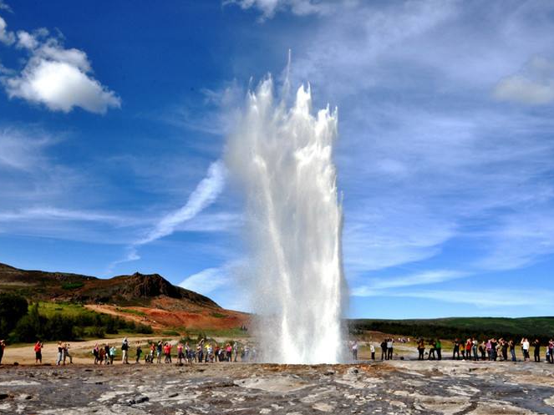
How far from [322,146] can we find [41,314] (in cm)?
3614

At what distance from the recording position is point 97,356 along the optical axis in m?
31.4

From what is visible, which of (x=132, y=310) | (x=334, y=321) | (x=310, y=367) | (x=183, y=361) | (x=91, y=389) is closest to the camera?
(x=91, y=389)

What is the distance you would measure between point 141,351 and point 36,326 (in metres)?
13.9

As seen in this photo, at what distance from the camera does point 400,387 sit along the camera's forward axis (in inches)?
765

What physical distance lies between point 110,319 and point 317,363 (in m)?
37.8

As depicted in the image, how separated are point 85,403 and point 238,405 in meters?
5.00

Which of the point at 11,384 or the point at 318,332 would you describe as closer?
the point at 11,384

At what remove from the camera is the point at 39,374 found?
2370cm

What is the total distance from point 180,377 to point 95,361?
36.5 ft

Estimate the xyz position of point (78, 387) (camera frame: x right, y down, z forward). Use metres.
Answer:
(-7.80, 7.11, 19.78)

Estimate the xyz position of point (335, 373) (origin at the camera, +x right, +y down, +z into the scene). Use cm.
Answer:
(260, 741, 2242)

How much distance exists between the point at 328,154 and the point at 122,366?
18.0 metres

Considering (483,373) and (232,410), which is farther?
(483,373)

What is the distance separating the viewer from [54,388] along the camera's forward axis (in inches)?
761

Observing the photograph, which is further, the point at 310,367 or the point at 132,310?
the point at 132,310

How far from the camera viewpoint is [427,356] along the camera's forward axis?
4127cm

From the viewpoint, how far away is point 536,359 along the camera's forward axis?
33.3 m

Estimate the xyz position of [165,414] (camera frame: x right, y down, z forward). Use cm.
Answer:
(-329, 615, 1491)

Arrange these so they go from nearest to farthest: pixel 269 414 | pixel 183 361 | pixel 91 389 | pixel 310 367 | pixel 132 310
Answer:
pixel 269 414 < pixel 91 389 < pixel 310 367 < pixel 183 361 < pixel 132 310

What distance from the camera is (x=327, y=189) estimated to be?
31.3 m

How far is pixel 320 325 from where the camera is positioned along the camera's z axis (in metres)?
28.5

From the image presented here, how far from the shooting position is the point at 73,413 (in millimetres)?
14662
